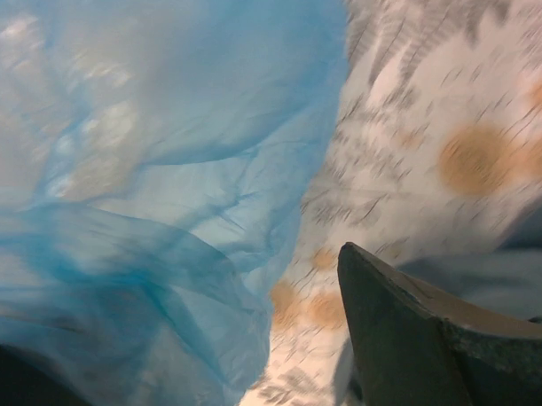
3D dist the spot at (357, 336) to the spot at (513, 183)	0.17 m.
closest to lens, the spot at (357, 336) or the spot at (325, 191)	The spot at (357, 336).
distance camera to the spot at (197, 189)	0.27 m.
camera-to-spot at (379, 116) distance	0.27 m.
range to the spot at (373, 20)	0.27 m.
